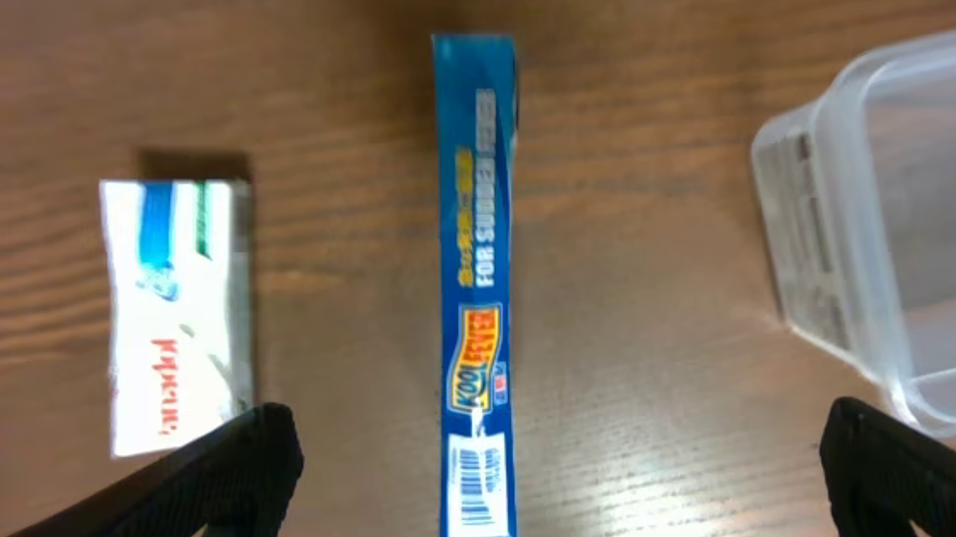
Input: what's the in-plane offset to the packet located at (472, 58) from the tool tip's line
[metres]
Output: left 0.022, then up 0.046
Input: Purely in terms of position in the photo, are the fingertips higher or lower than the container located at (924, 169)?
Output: lower
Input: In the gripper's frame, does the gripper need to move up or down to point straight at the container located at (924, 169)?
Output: down
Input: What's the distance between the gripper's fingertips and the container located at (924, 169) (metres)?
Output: 0.276
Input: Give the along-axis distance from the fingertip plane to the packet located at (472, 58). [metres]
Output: 0.099
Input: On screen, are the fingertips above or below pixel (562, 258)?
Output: below
